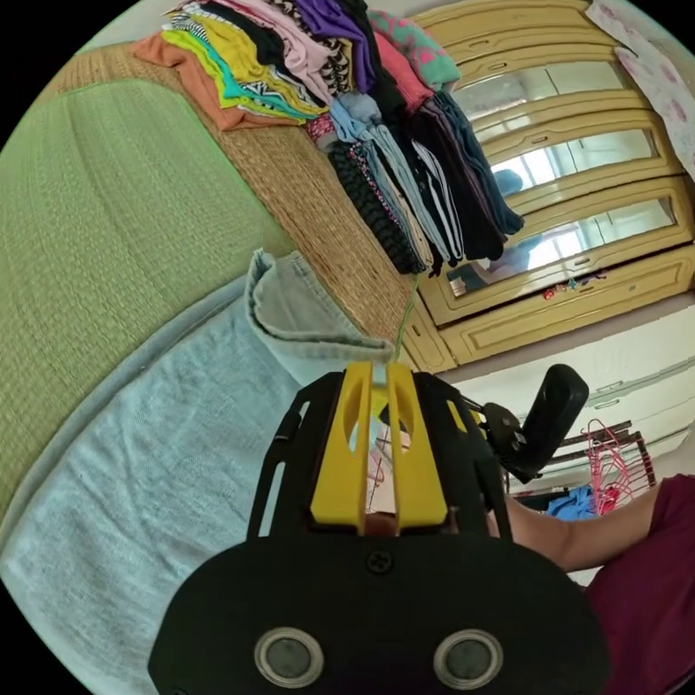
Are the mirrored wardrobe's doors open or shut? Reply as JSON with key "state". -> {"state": "shut"}
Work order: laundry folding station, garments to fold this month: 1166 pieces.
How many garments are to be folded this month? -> 1166 pieces
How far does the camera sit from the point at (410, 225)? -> 1.011 m
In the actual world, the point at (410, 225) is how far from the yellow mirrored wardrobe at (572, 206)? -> 1.454 m
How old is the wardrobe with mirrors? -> The photo doesn't show how old the wardrobe is, so I can't tell.
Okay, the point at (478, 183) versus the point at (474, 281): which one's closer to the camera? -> the point at (478, 183)
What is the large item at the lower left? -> It is a light blue piece of fabric, apparently a garment, lying spread out.
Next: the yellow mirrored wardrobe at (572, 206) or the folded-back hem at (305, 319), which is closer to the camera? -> the folded-back hem
